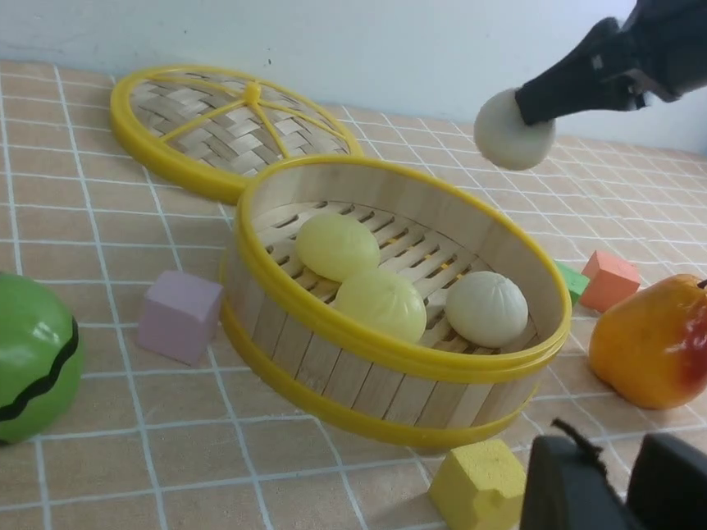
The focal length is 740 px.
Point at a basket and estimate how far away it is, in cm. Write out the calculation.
Position in the image: (434, 392)
Edges: (234, 226), (539, 378)
Size in the image = sqrt((539 - 234)^2 + (378 - 226)^2) = 341 px
Physical size ≈ 19.3 cm
Depth = focal length * physical size / size in the image = 740 * 19.3 / 341 = 41.9 cm
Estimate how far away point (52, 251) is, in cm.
45.9
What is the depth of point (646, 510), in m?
0.106
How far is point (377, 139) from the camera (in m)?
0.749
